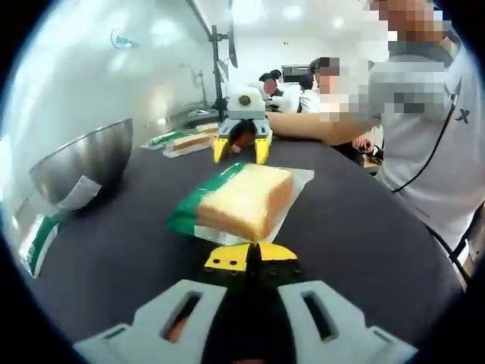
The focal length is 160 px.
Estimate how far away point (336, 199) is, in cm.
18.3
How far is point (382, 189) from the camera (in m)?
0.181
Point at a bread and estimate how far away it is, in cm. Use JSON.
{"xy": [245, 208], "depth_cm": 12.9}
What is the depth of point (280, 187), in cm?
16.0
